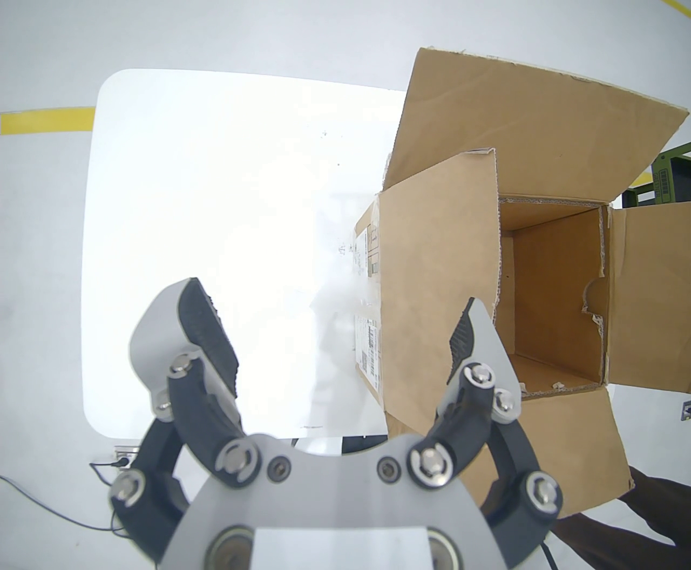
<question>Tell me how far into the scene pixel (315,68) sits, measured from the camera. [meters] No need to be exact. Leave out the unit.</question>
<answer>1.03</answer>
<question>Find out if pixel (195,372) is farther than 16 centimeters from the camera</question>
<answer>nope</answer>
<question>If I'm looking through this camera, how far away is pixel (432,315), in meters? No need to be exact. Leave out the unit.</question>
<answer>0.20</answer>
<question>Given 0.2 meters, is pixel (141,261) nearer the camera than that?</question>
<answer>nope</answer>
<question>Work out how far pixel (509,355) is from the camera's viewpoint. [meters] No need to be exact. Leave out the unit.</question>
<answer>0.45</answer>
